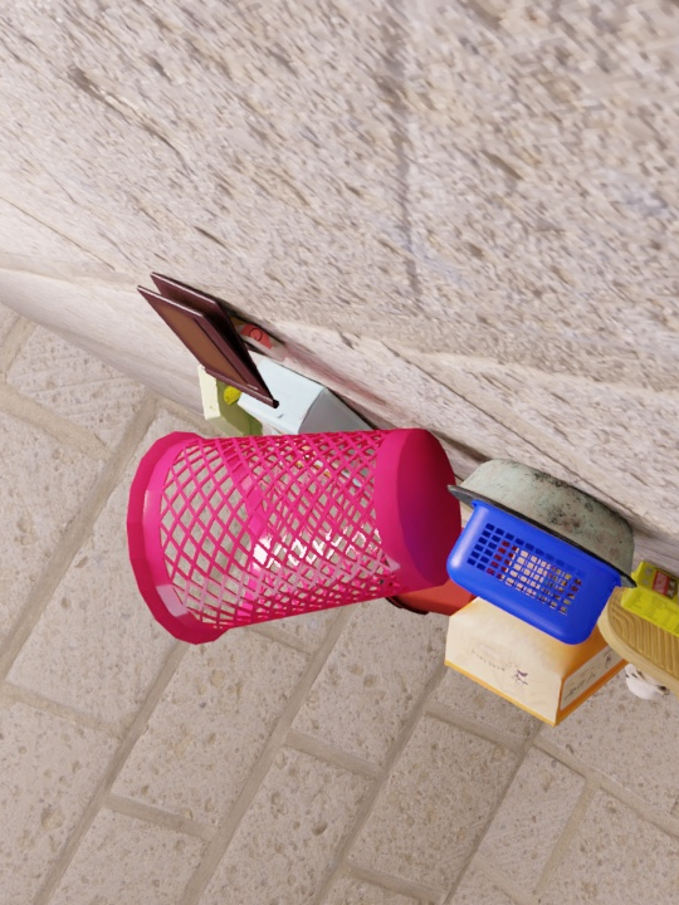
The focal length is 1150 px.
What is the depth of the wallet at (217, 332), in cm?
89.0
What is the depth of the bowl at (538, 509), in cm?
86.0
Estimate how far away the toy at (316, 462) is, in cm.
131.4
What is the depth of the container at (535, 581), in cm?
81.0
